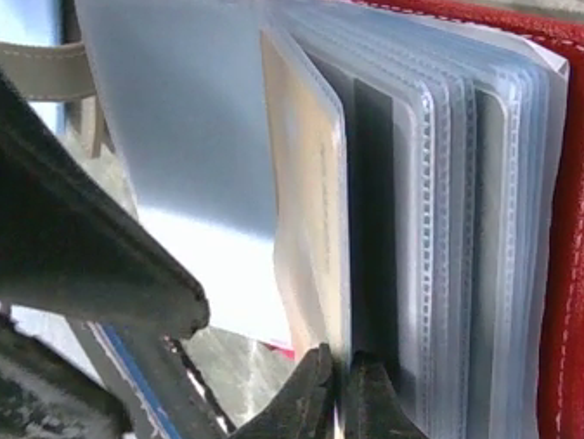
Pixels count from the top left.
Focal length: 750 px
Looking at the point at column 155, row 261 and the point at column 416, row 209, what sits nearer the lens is the point at column 416, row 209.
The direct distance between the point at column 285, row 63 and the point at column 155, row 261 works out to 6 centimetres.
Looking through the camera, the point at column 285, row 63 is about 14 centimetres away.
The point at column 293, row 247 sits 17 centimetres from the camera.
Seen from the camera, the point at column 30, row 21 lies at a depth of 27 centimetres.
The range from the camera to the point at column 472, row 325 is 12 centimetres.
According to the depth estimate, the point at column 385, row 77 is 12 centimetres from the camera.
